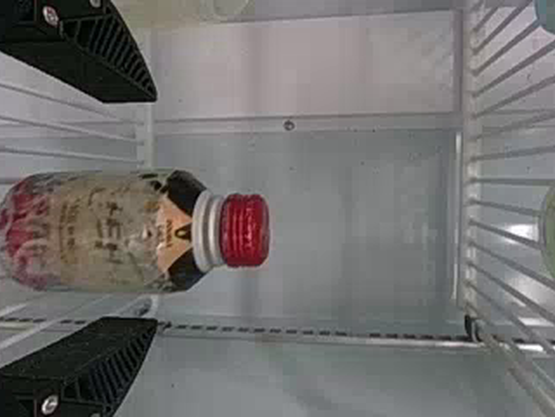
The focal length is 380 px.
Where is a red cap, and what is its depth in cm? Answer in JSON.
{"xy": [245, 216], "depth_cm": 18.0}
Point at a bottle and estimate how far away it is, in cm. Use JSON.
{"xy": [101, 231], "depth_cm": 17.2}
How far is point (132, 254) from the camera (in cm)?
17.1
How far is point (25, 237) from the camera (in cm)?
17.6
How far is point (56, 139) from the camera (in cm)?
34.3
